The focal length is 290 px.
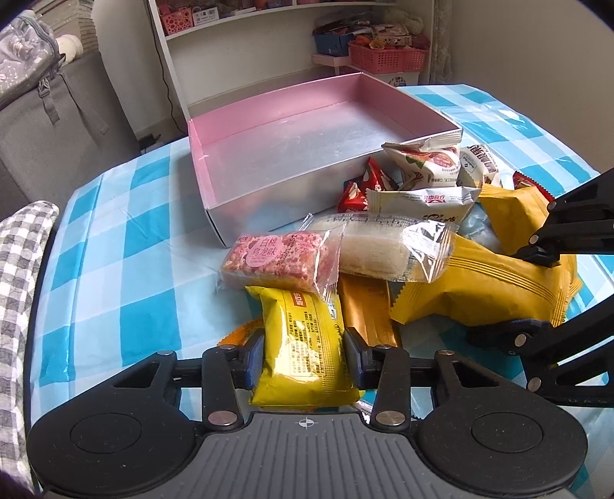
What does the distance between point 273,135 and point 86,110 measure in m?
0.570

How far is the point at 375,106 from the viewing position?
13.60 inches

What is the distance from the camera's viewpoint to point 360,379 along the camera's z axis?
0.319 ft

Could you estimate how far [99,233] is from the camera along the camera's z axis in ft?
0.854

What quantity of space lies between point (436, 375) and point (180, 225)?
0.246 metres

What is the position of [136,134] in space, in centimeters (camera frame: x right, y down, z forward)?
(-71.3, -54.7, 94.2)

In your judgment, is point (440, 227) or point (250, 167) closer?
point (440, 227)

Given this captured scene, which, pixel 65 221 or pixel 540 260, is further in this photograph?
pixel 65 221

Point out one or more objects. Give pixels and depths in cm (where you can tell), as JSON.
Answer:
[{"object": "pink puffed bar", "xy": [280, 257], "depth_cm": 17.2}, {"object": "clear-wrapped white cake", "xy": [384, 250]}, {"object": "bright yellow packet", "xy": [303, 346], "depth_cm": 13.1}, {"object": "empty pink-lined box", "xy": [299, 142], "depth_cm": 31.0}, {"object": "gold packet", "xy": [368, 311], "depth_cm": 17.6}]

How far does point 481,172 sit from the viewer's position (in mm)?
198

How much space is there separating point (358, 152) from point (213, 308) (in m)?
0.215

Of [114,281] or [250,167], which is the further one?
[250,167]

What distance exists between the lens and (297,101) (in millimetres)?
338

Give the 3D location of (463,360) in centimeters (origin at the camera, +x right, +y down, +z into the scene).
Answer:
(5.2, 3.1, 8.2)

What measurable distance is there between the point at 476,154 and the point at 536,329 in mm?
168

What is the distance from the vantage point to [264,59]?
101.1 cm

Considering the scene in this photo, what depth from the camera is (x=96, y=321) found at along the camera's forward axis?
196 mm

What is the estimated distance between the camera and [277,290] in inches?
6.18
